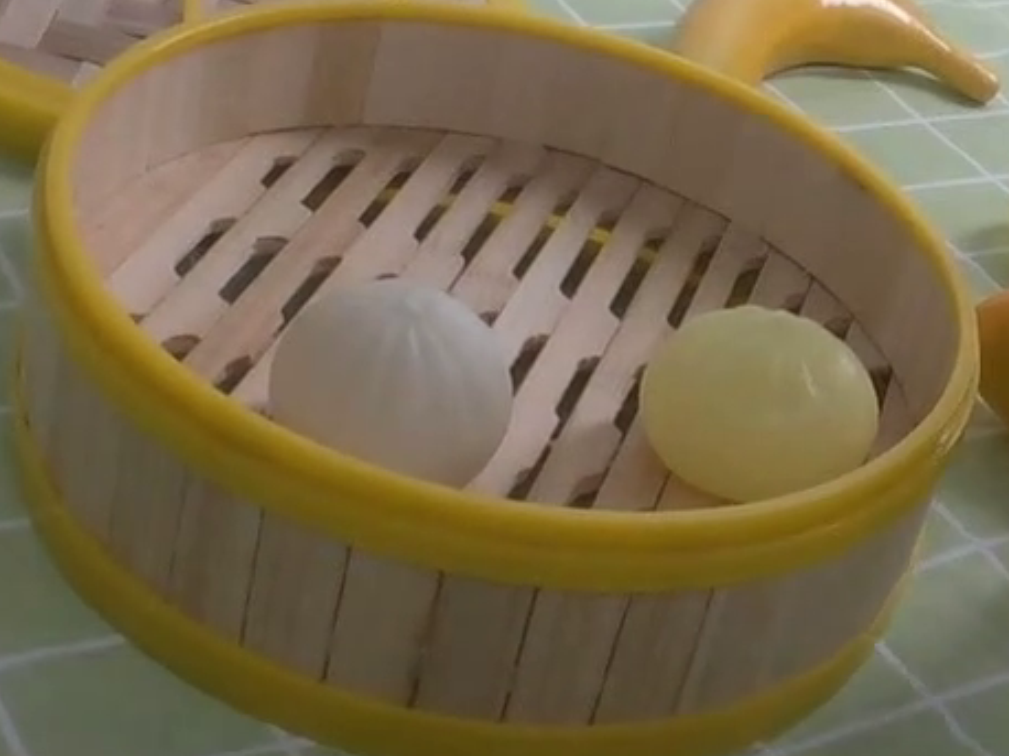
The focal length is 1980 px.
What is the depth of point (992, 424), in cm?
54.7
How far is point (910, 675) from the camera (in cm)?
45.5
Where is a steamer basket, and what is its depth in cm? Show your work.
Location: (565, 622)
Edges: (25, 318), (942, 471)
Size in the image = sqrt((942 - 25)**2 + (471 - 318)**2) = 930 px
True size ~ 19.6 cm
Distance = focal length * true size / size in the image = 1980 * 19.6 / 930 = 41.7 cm
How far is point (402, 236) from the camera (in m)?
0.504
